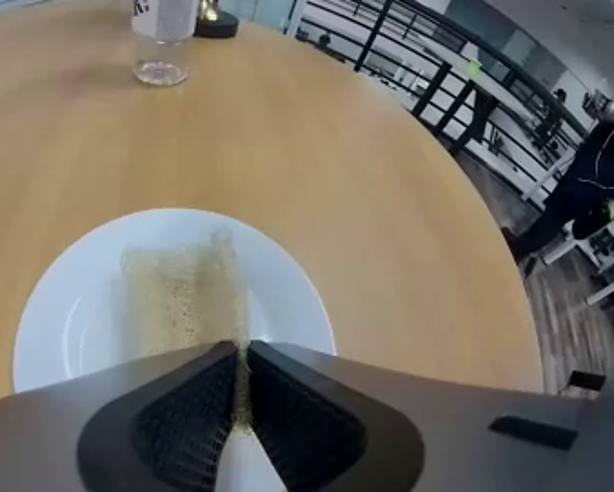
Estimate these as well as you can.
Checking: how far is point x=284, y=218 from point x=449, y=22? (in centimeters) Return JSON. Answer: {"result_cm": 327.7}
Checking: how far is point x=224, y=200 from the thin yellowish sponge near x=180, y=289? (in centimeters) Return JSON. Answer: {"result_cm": 8.2}
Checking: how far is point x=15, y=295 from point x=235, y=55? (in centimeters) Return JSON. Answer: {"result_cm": 40.1}
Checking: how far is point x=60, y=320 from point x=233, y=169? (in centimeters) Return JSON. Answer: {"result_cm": 15.8}
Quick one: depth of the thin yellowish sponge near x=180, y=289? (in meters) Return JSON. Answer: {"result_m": 0.125}
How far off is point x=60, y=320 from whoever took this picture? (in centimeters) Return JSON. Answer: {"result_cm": 9.8}
